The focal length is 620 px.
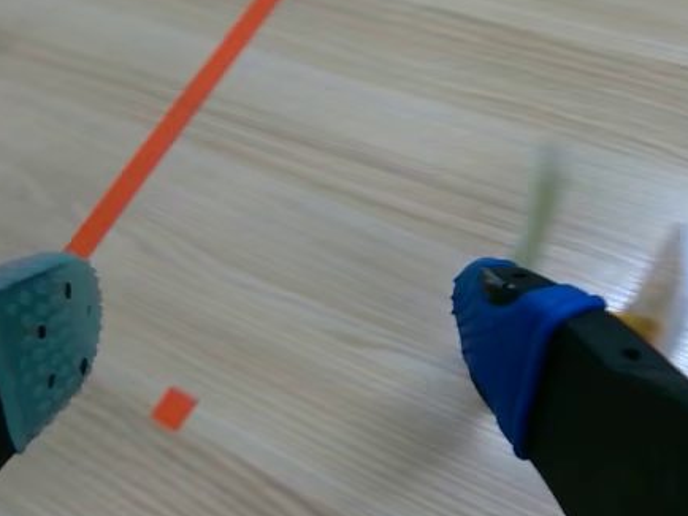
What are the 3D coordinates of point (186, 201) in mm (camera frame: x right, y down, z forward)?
(-101, -36, 394)

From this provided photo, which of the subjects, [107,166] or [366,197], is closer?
[366,197]

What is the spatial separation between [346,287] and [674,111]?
0.738ft

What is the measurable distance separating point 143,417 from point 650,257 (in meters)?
0.286

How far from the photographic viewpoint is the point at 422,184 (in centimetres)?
37.5

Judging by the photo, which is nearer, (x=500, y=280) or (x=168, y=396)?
(x=500, y=280)

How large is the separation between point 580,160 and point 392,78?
0.441 feet

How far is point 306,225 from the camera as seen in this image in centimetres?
37.3

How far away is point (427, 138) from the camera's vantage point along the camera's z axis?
1.282 feet

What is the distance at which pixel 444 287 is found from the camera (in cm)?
34.2

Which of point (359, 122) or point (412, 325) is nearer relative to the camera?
point (412, 325)

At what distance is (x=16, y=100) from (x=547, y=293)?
1.552 feet

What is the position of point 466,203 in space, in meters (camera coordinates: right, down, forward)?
(0.071, -0.032, 0.365)

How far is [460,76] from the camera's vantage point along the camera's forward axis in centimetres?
41.0

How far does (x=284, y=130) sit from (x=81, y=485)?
0.243m

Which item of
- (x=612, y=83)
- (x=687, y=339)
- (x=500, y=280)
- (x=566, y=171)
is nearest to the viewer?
(x=500, y=280)

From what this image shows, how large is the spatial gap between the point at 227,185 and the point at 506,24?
8.66 inches

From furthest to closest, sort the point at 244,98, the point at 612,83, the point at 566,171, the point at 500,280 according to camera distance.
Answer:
1. the point at 244,98
2. the point at 612,83
3. the point at 566,171
4. the point at 500,280

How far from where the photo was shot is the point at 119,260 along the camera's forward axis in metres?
0.381

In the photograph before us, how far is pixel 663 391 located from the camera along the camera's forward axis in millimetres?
76

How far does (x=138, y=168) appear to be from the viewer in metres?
0.412

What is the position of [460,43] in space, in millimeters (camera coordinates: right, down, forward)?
(79, -146, 424)

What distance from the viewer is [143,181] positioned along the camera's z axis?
40.7 cm
